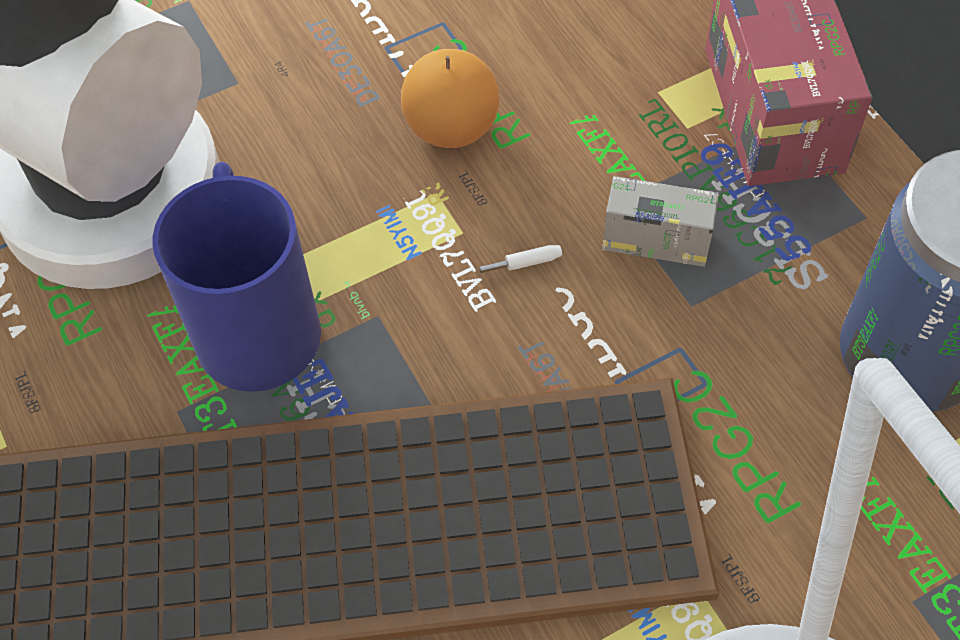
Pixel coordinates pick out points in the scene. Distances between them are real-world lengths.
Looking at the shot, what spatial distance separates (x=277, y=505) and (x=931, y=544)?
1.173ft

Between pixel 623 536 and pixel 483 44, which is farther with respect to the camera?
pixel 483 44

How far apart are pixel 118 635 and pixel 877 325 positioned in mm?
435

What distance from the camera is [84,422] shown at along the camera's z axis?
770 mm

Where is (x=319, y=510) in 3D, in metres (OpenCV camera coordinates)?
(-0.087, 0.104, 0.720)

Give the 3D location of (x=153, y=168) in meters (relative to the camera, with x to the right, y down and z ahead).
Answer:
(-0.190, -0.088, 0.768)

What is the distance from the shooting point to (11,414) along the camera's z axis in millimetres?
773

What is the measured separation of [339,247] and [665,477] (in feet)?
0.830

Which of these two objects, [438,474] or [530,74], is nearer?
[438,474]

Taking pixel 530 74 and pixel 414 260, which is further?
pixel 530 74

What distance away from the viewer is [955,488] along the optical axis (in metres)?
0.374

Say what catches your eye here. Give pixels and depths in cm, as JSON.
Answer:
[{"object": "keyboard", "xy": [360, 523], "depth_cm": 71.6}, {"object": "mug", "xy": [232, 252], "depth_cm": 77.9}]

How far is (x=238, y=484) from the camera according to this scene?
0.729 m

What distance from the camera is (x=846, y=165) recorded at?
0.841 metres

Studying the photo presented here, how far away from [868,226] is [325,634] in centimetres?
41.7

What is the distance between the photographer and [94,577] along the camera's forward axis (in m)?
0.703

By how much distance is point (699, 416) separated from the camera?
0.763 meters

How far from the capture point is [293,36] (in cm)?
91.9
